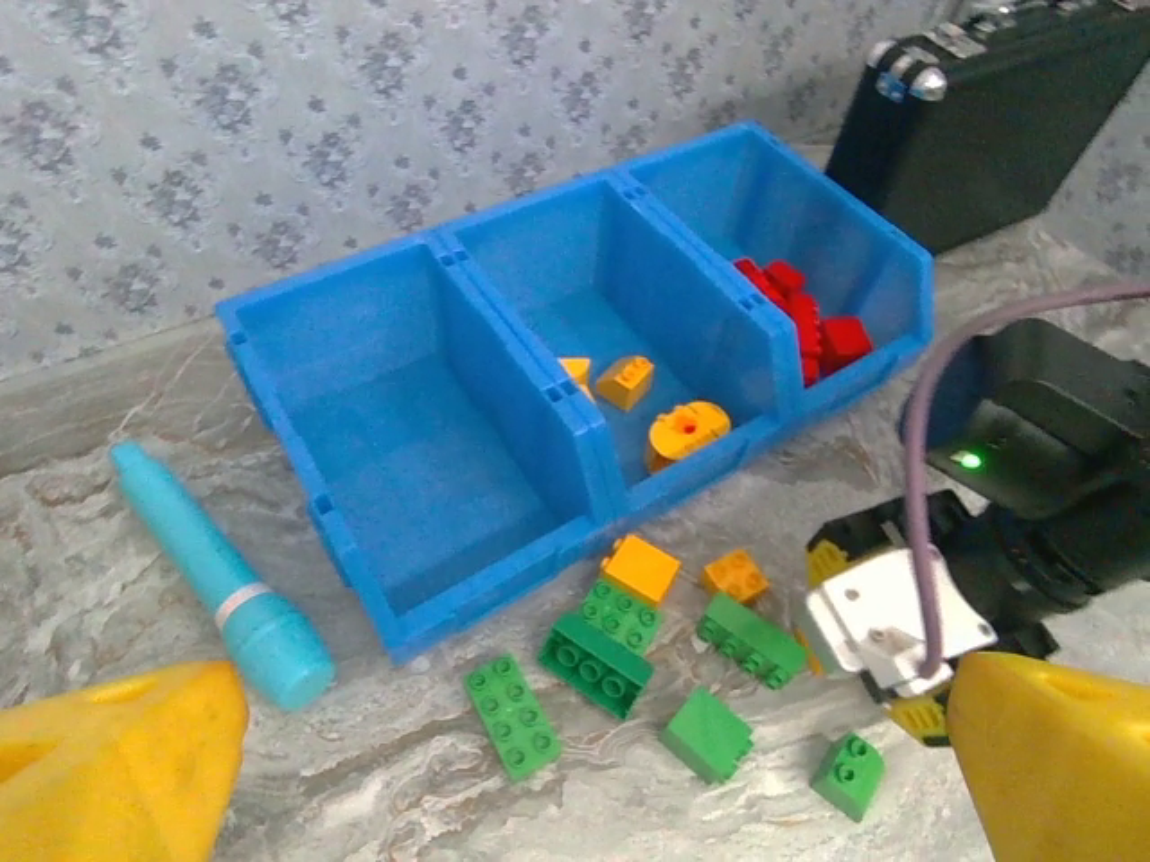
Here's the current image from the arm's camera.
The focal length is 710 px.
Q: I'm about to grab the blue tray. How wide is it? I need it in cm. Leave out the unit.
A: 25.0
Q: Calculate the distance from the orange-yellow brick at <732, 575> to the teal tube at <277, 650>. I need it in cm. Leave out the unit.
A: 27.6
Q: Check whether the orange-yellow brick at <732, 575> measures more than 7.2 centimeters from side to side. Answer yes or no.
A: No
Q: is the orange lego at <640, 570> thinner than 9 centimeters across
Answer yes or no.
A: Yes
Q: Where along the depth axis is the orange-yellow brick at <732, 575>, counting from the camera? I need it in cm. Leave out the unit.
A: 45.8
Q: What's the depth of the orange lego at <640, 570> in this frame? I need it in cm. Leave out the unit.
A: 44.3
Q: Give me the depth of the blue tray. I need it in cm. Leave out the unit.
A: 50.9
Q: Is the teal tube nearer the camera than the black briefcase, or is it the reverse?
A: teal tube
